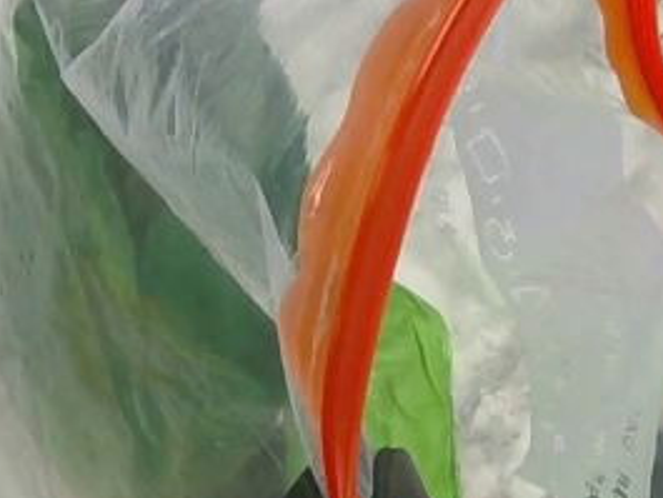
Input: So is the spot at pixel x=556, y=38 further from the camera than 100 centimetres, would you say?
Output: No
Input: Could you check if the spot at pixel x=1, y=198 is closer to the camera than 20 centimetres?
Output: No
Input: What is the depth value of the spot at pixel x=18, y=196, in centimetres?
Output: 30.9 centimetres
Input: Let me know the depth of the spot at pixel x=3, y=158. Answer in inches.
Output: 12.3 inches
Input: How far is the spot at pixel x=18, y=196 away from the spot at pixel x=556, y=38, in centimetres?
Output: 25.4 centimetres
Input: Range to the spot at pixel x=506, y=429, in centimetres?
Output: 43.7 centimetres
